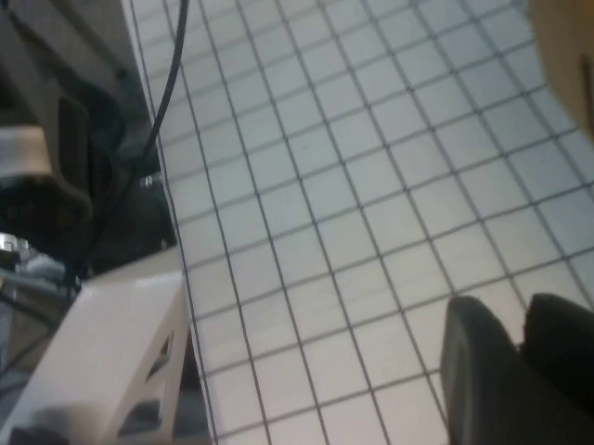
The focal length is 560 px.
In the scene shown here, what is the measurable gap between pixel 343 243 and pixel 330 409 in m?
0.128

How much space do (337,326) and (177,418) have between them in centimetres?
14.1

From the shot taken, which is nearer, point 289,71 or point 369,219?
point 369,219

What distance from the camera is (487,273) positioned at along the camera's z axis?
40.7 centimetres

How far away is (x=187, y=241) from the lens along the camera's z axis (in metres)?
0.494

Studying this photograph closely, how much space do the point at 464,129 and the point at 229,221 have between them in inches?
8.33

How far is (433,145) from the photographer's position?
1.519 feet

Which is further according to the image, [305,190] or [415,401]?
[305,190]

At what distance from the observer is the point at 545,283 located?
1.290 feet

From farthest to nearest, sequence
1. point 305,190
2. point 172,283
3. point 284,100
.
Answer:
point 284,100, point 305,190, point 172,283

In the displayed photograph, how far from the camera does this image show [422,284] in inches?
16.45

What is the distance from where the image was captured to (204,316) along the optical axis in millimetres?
460

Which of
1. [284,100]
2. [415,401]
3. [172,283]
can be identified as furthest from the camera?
[284,100]

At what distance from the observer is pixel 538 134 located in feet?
1.456

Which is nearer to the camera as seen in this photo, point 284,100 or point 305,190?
point 305,190

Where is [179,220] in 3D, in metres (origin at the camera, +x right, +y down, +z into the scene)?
(-0.099, -0.008, 0.506)

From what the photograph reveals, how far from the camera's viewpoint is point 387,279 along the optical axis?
1.402 feet

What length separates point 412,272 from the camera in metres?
0.424

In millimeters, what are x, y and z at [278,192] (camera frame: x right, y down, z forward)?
(-9, -32, 488)

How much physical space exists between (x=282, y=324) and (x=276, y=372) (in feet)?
0.121

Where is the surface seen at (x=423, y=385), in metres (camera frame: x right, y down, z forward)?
(0.093, 0.108, 0.389)

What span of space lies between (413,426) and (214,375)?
153mm

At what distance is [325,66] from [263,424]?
0.324 meters
